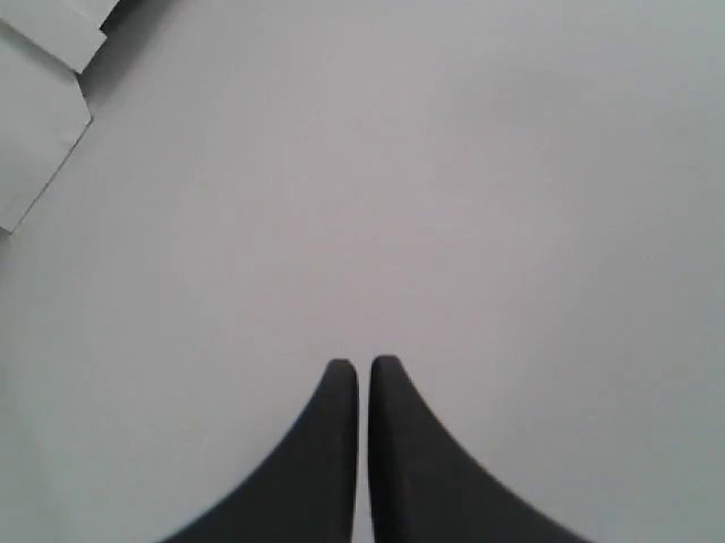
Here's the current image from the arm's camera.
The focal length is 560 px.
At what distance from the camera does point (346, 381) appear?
About 10.3 centimeters.
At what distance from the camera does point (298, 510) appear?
About 6.5 centimeters.
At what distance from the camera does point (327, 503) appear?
About 6.7 centimeters.
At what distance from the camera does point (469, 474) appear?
About 7.4 centimeters.
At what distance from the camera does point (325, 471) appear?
About 7.5 centimeters.
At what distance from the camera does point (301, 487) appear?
About 7.1 centimeters.
